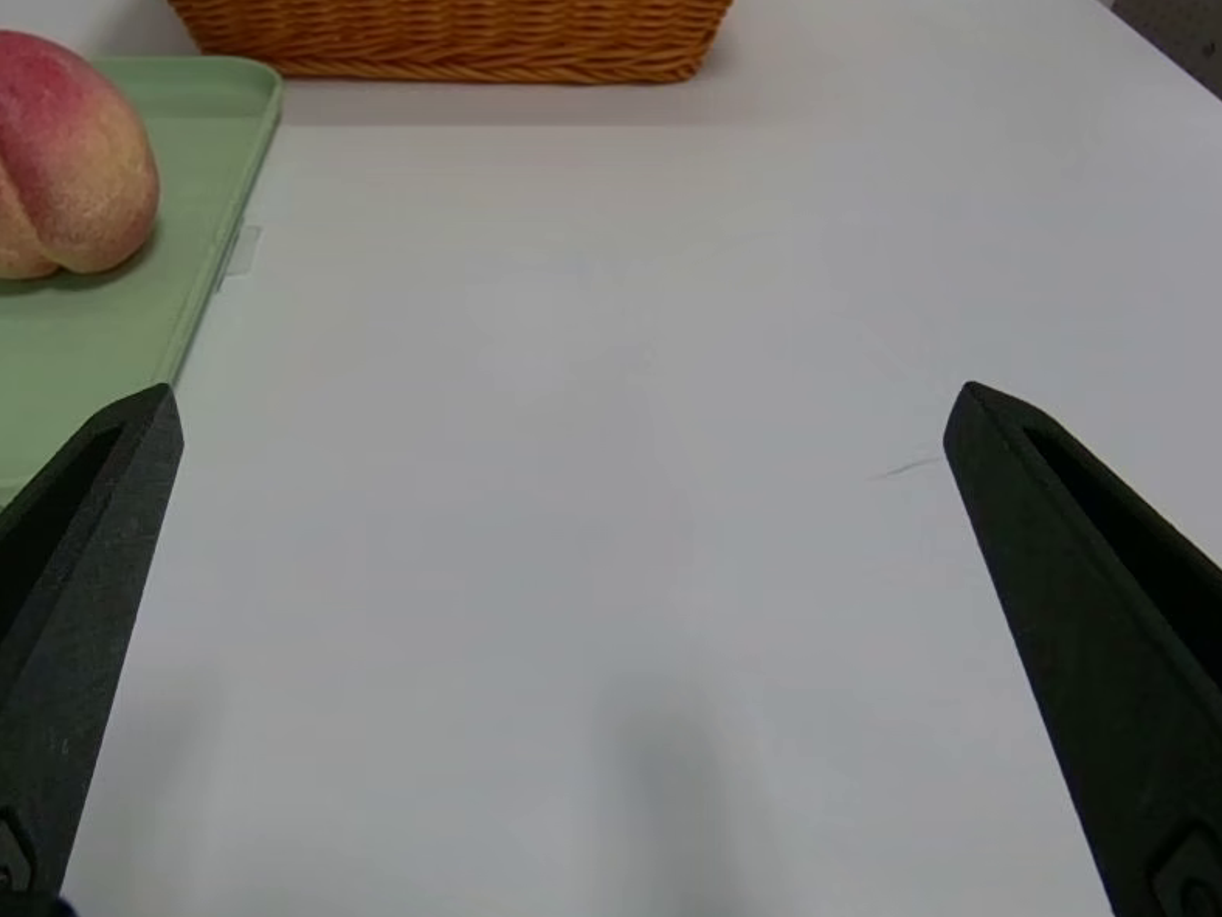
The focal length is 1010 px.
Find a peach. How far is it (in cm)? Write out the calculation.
Location: (33, 157)
Endpoints: (19, 32), (43, 277)
Span in the image = √((43 - 19)² + (277 - 32)²) = 246 px
Physical span ≈ 7.2 cm
Distance from the camera = focal length × physical span / span in the image = 1010 × 7.2 / 246 = 29.6 cm
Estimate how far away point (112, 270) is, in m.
0.334
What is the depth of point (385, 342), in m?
0.309
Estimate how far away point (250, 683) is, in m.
0.218
